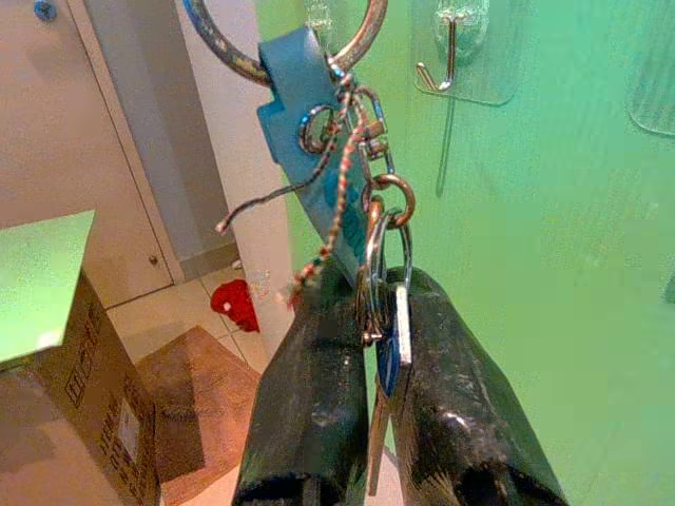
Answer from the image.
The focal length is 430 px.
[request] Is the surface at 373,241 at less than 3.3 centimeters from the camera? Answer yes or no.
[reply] no
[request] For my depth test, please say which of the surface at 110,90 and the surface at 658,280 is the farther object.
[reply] The surface at 110,90 is more distant.
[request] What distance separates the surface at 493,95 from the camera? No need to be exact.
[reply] Around 16 centimeters.
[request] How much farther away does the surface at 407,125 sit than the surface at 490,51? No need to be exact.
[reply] Roughly 5 centimeters farther from the camera.
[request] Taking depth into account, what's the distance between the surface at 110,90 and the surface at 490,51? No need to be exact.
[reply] approx 129 centimeters
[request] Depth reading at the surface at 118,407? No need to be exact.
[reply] The surface at 118,407 sits about 82 centimeters away.
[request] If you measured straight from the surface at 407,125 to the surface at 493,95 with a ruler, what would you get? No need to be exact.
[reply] roughly 5 centimeters
